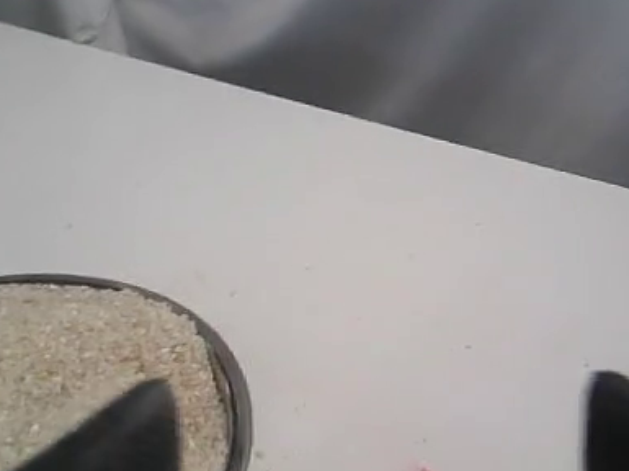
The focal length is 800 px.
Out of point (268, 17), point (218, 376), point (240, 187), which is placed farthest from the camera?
point (268, 17)

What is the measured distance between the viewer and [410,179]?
579 mm

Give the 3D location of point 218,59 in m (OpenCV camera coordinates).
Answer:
(-0.108, -0.199, 0.929)

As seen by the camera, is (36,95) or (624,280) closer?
(624,280)

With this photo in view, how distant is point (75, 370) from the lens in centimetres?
37.2

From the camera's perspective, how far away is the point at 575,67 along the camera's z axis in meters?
0.76

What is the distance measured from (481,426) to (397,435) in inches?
1.64

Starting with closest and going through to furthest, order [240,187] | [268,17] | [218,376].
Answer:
[218,376], [240,187], [268,17]

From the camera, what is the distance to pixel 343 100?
2.969ft

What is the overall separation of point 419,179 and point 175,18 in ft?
1.55

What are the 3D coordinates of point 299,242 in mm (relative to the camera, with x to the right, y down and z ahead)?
(-9, 5, 513)

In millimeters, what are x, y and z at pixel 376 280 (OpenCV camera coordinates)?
(37, 27, 481)

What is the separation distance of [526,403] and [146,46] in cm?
72.6

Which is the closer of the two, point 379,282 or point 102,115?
point 379,282

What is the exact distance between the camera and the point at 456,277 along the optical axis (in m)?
0.48

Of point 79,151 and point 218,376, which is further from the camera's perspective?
point 79,151

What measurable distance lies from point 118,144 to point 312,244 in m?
0.20

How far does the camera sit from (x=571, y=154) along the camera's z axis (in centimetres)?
80.1

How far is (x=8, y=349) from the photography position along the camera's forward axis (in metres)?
0.38

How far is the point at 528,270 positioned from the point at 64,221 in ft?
0.98

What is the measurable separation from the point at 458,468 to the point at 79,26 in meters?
0.77

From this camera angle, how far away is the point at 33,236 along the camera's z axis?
521 millimetres

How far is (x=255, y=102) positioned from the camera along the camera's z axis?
2.265ft
